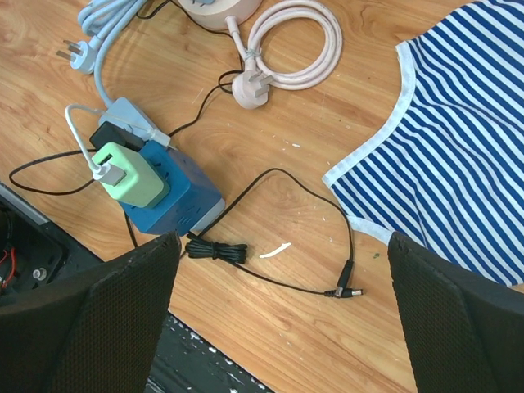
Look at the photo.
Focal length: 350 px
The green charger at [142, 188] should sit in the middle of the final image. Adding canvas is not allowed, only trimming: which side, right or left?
right
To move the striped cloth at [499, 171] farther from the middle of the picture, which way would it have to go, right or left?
right
